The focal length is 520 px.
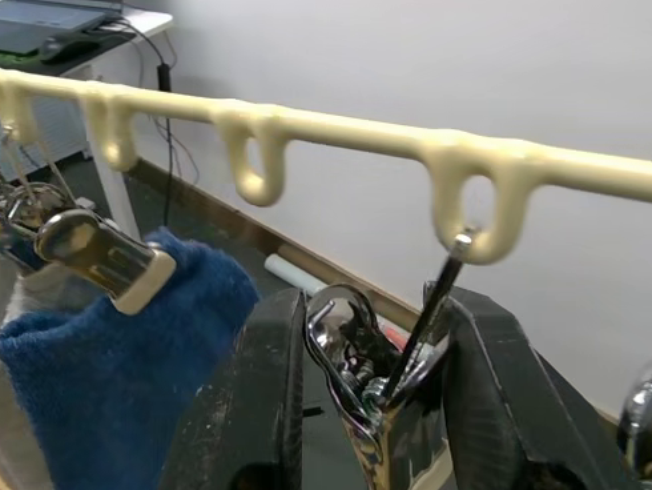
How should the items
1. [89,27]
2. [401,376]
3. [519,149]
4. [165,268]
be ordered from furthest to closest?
[89,27]
[165,268]
[401,376]
[519,149]

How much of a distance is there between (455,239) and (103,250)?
0.10 meters

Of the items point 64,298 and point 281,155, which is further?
point 64,298

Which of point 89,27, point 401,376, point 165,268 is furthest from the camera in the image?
point 89,27

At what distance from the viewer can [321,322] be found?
9.9cm

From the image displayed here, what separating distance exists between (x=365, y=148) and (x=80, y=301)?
138 millimetres

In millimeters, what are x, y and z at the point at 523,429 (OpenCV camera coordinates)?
(24, 22, 62)

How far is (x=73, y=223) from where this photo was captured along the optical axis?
121mm

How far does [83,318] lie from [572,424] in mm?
141

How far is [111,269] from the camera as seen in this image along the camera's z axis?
0.14 meters

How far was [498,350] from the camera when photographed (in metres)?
0.07

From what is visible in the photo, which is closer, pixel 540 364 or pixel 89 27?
pixel 540 364

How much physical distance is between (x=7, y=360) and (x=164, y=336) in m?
0.05

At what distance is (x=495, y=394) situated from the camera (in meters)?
0.07

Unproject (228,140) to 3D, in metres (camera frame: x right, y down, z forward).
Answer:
(-0.015, -0.016, 0.078)

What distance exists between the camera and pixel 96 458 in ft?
0.62

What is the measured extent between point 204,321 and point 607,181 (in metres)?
0.14

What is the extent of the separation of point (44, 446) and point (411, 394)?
15.0cm

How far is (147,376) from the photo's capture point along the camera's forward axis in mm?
175

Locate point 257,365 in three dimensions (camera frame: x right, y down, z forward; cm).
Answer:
(-0.9, 1.7, 7.2)

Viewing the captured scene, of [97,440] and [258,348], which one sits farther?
[97,440]

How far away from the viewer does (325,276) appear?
129.2 centimetres

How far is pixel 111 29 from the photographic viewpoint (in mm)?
1008
